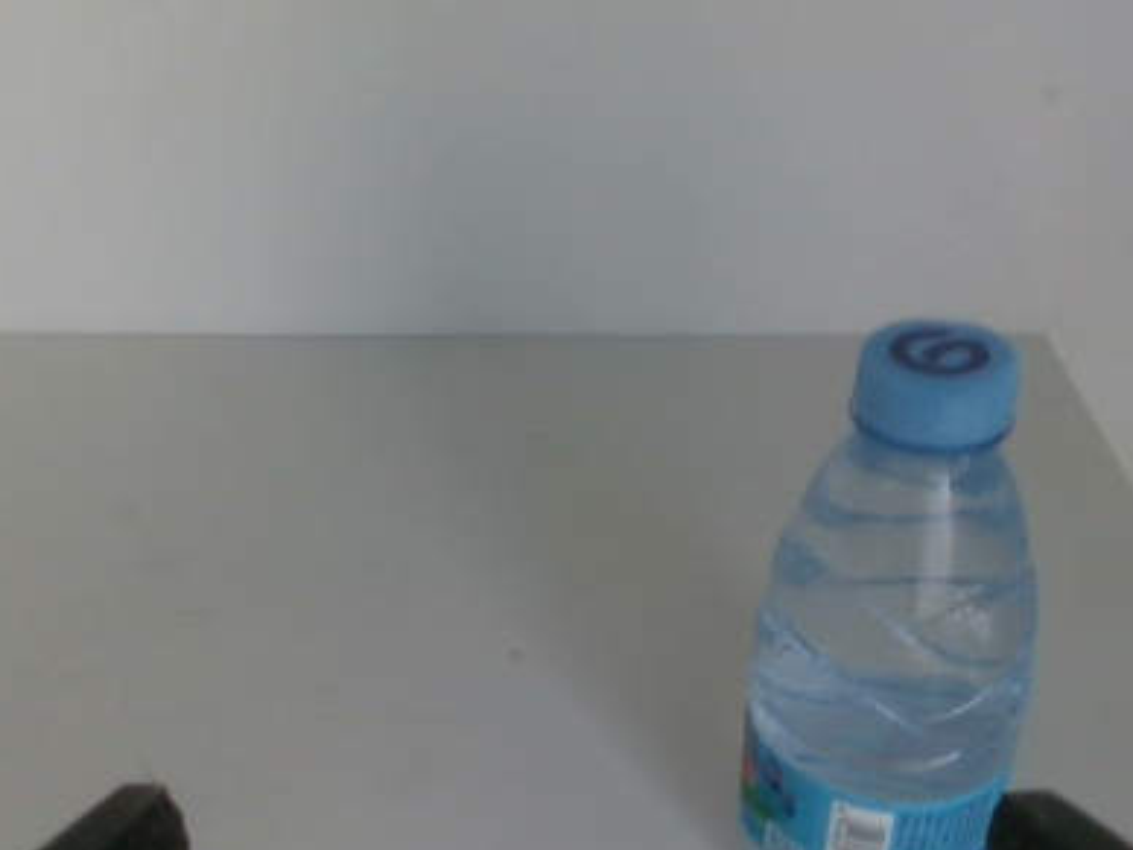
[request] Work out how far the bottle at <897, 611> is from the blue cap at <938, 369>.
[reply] 58 millimetres
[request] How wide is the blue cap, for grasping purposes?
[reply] 30 millimetres
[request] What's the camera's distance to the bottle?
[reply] 285 millimetres
